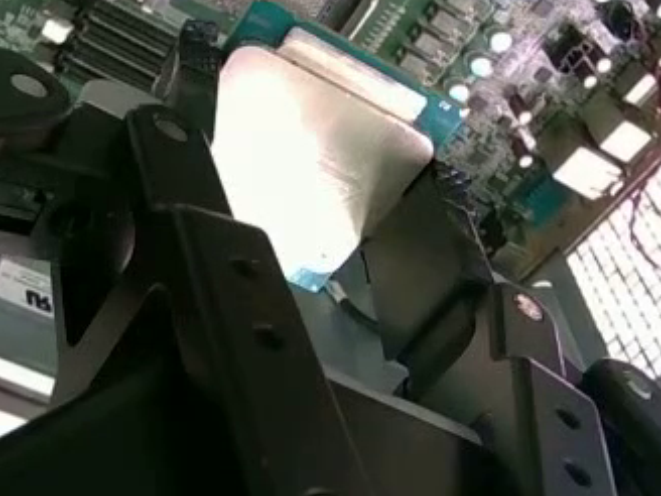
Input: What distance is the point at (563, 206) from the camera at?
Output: approximately 36 cm
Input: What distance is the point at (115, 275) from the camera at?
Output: approximately 10 cm
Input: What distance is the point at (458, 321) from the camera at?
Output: approximately 13 cm
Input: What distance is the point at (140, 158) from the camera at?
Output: approximately 10 cm
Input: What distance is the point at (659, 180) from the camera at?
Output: approximately 32 cm
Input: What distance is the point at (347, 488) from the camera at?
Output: approximately 7 cm
